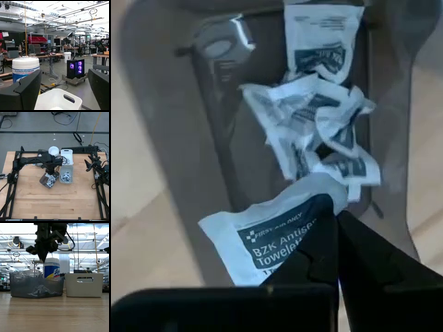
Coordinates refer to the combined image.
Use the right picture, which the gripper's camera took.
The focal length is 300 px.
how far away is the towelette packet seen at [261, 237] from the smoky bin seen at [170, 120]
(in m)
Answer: 0.137
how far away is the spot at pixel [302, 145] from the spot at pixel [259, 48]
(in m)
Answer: 0.071
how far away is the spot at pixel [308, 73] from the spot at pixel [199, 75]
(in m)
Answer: 0.074
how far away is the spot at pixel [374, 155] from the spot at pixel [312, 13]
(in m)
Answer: 0.116
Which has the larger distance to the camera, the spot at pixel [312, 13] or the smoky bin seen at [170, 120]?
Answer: smoky bin seen at [170, 120]
